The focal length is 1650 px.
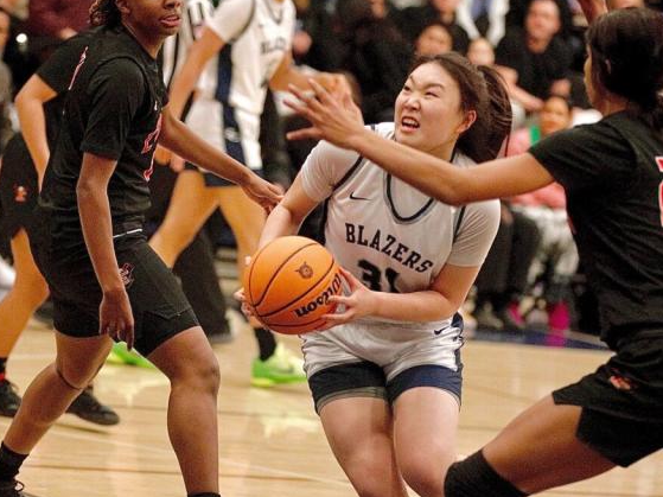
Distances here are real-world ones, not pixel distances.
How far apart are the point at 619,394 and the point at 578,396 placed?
105 millimetres

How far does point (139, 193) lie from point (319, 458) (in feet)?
8.70

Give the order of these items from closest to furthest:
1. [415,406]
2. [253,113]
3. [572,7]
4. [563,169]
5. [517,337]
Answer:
1. [563,169]
2. [415,406]
3. [253,113]
4. [517,337]
5. [572,7]

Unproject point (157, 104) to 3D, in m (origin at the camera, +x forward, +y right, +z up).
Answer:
(5.26, -0.56, 0.46)

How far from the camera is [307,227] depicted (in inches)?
302

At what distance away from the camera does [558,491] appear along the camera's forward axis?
25.1ft

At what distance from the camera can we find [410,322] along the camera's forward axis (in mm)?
4863

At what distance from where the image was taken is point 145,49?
5.27 m

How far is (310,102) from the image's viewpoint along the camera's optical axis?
4.02m

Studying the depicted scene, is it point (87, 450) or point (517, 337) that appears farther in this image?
point (517, 337)

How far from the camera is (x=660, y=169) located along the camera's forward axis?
13.5 ft

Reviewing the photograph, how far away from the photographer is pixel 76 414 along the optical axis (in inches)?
310

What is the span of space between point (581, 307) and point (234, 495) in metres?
8.45

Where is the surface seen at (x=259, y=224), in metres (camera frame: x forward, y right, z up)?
(9.43, -0.41, 0.14)

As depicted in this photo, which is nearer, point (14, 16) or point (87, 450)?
point (87, 450)

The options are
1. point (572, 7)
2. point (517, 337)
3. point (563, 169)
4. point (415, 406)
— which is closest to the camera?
point (563, 169)

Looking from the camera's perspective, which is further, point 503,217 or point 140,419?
point 503,217

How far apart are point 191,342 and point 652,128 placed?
1.70 metres

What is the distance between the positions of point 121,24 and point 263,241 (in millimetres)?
972

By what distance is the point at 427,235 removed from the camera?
4961 mm

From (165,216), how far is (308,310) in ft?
18.9

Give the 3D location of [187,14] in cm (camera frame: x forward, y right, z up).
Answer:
(988, -86, 139)

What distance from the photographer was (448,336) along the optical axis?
16.5 feet
